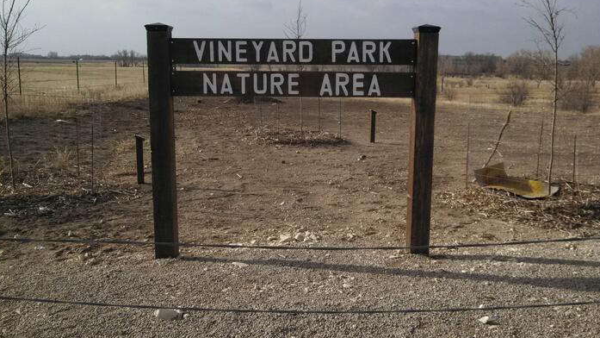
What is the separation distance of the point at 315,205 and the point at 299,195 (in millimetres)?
796

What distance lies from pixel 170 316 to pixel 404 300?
6.03 feet

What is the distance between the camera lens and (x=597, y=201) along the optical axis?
752 centimetres

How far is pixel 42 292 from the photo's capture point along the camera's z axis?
4.82m

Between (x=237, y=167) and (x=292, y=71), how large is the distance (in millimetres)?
6423

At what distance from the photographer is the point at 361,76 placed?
18.5ft

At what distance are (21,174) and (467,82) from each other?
58.7 meters

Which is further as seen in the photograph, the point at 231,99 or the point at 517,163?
the point at 231,99

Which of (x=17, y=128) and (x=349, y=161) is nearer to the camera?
(x=349, y=161)

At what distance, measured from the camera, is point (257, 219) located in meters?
7.71

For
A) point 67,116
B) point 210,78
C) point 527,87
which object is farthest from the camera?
point 527,87

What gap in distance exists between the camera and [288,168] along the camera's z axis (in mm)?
11757

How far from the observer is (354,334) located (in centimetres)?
397

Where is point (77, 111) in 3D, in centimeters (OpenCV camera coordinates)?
(-791, -203, 2041)

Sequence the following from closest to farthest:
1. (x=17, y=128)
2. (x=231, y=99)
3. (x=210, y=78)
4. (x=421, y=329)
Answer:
(x=421, y=329)
(x=210, y=78)
(x=17, y=128)
(x=231, y=99)

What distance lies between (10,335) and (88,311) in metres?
0.55

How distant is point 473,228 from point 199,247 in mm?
3391

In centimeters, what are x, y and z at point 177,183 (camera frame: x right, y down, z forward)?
(-216, 25, 1013)

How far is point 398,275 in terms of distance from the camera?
16.9ft

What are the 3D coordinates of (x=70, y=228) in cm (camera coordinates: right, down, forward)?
(-284, 74, 709)

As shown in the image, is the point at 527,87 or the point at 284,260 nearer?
the point at 284,260

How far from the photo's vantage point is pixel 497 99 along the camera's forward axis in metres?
37.6

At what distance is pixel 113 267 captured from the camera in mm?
5436
